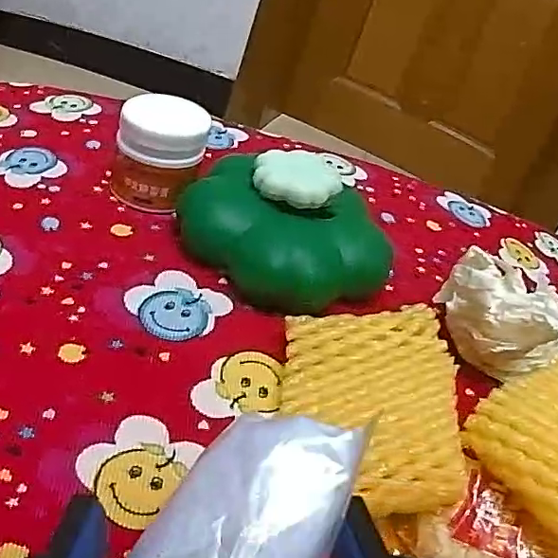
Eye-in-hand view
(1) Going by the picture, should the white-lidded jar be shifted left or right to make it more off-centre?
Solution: left
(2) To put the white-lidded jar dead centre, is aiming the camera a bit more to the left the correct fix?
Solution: yes
